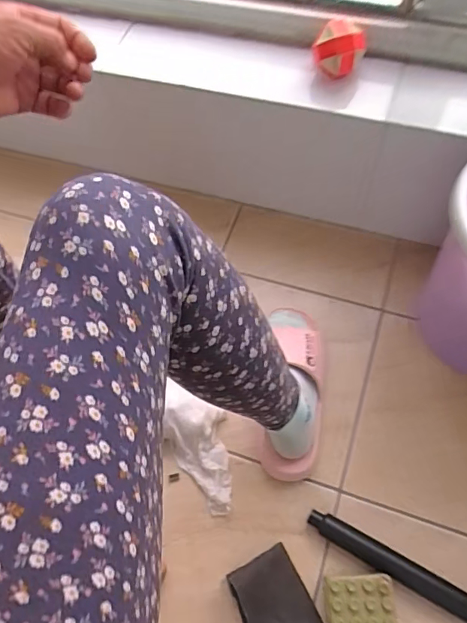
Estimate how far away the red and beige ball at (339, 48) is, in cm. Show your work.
Edge pixels: (353, 23), (321, 72)
Real size ≈ 8.3 cm
Size in pixels = √((353 − 321)² + (72 − 23)²) = 59 px
Focal length ≈ 470 px
Distance = focal length × real size / size in pixels = 470 × 8.3 / 59 = 66.1 cm
